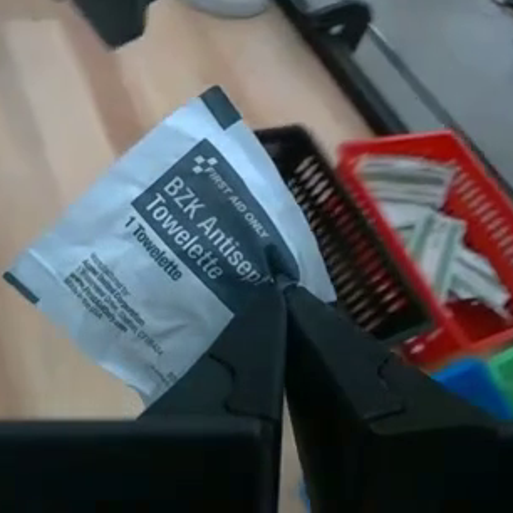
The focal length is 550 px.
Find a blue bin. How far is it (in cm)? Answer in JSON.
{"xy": [466, 378], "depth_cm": 28.2}
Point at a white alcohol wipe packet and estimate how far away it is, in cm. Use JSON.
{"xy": [165, 255], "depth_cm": 11.2}
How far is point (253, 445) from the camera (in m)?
0.034
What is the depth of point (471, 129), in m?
2.085
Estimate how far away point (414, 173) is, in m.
0.396
